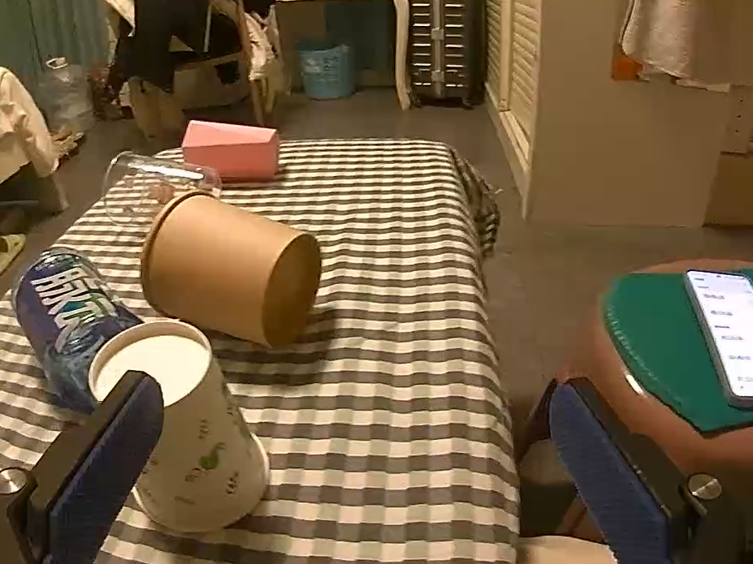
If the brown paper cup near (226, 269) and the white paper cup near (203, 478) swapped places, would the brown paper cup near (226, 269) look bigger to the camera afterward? yes
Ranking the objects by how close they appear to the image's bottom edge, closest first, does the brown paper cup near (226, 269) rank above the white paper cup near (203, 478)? no
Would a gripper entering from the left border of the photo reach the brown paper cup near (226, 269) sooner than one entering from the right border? yes
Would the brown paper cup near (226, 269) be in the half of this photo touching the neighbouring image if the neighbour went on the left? yes
